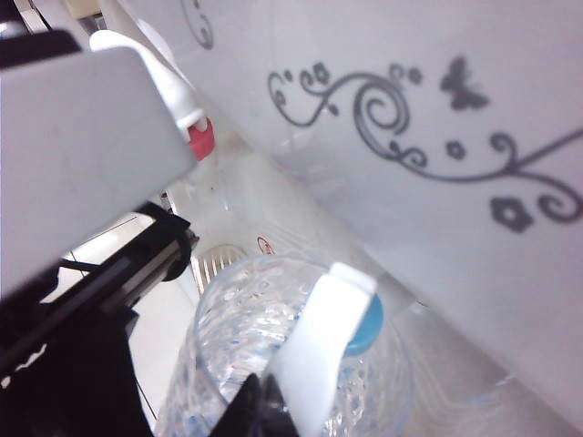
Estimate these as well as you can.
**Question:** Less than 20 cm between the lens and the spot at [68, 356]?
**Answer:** yes

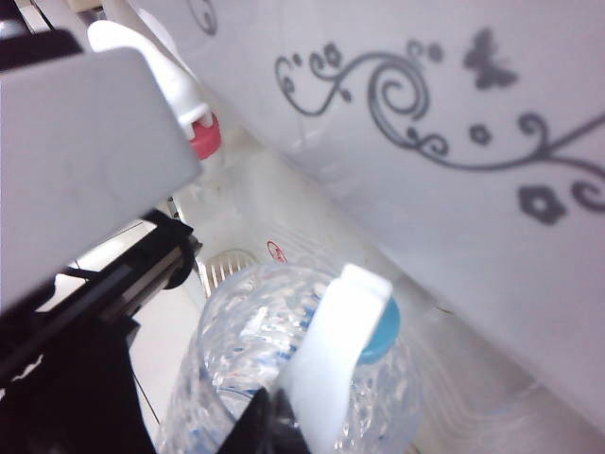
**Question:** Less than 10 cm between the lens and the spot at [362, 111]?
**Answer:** yes

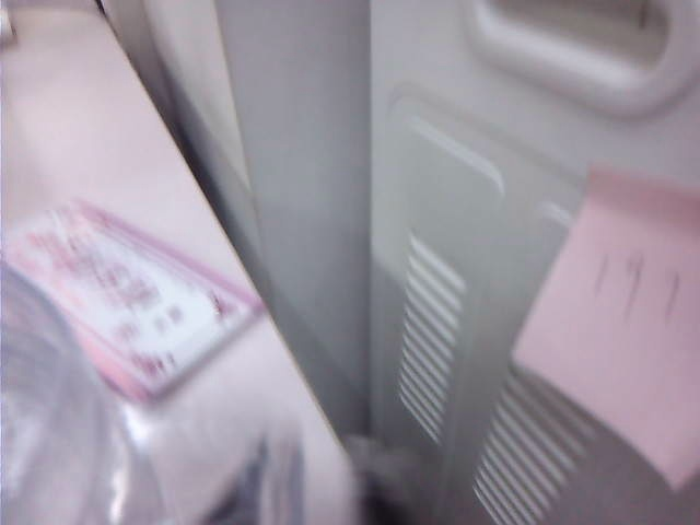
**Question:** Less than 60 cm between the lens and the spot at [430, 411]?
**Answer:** yes

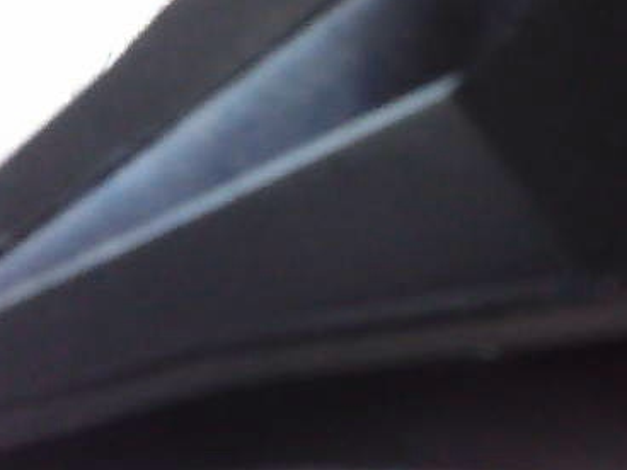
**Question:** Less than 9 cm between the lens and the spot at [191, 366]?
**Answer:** yes

